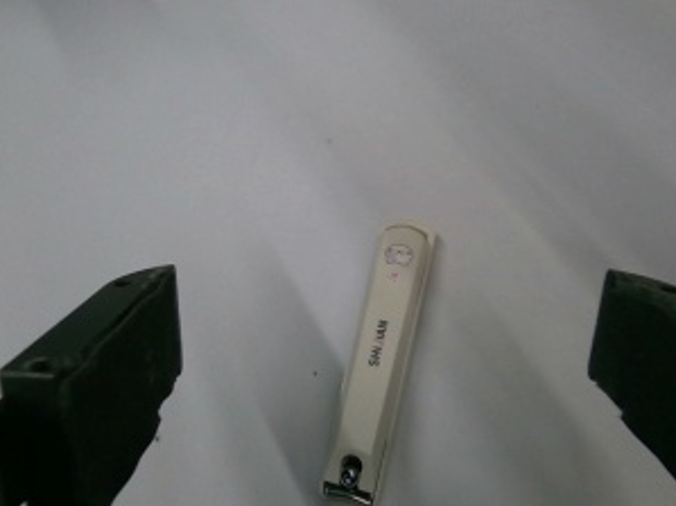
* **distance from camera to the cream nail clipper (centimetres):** 11.4
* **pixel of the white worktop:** (197, 118)
